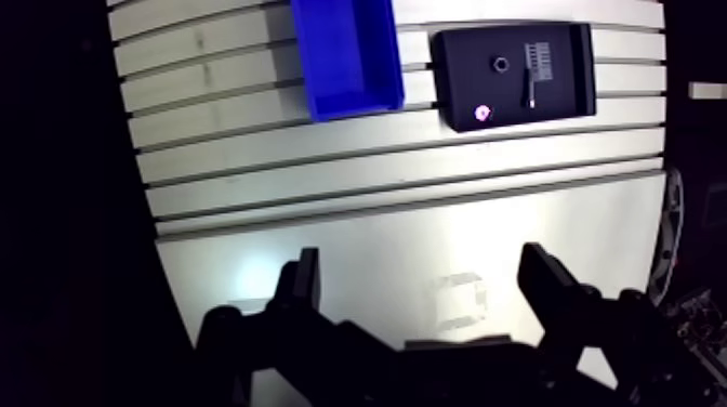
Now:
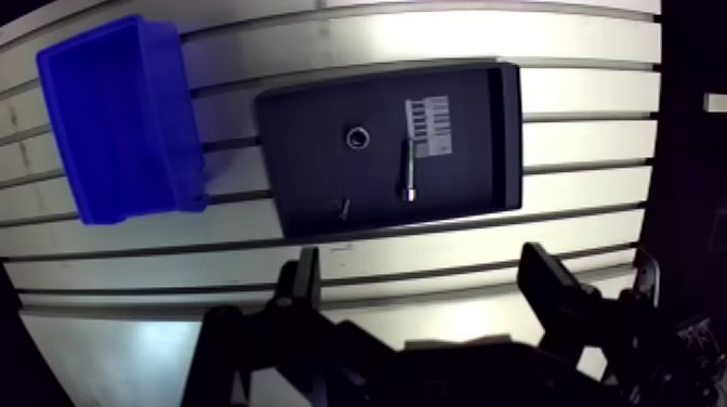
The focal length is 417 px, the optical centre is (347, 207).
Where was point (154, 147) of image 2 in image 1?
[351, 66]
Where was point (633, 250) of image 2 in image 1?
[660, 159]
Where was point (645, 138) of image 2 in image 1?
[659, 77]
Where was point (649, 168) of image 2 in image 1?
[664, 98]
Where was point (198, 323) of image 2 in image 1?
[367, 219]
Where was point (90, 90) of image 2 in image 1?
[302, 17]
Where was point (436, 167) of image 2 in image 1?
[543, 87]
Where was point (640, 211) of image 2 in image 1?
[662, 129]
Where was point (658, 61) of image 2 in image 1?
[662, 26]
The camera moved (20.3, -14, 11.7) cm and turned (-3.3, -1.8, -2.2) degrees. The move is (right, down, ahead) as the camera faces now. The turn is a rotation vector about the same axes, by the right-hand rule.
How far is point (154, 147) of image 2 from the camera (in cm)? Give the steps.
In image 1: (351, 66)
Lens distortion: too large to triangulate
Estimated depth ~ 34.8 cm
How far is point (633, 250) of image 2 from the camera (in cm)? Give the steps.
In image 1: (660, 159)
Lens distortion: too large to triangulate
Estimated depth ~ 39.5 cm
